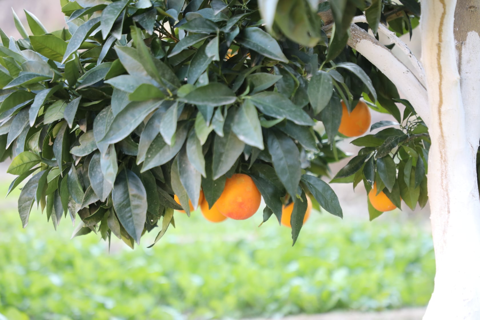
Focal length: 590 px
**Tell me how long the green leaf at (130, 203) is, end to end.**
0.112 metres

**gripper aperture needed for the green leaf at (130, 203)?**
0.049 metres

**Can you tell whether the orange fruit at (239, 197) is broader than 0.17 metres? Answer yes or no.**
No

